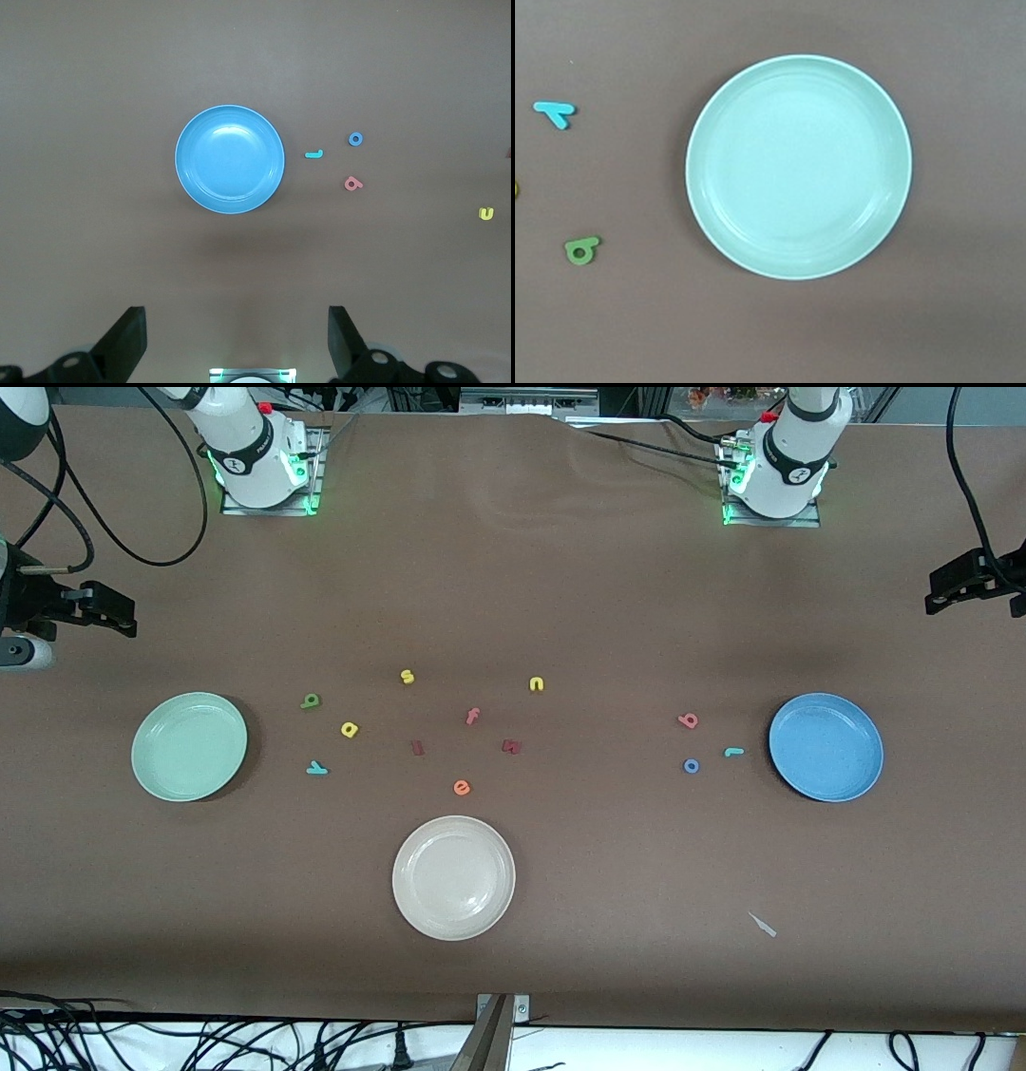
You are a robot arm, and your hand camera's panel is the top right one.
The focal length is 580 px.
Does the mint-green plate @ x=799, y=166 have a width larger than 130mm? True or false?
true
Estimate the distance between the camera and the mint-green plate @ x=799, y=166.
525mm
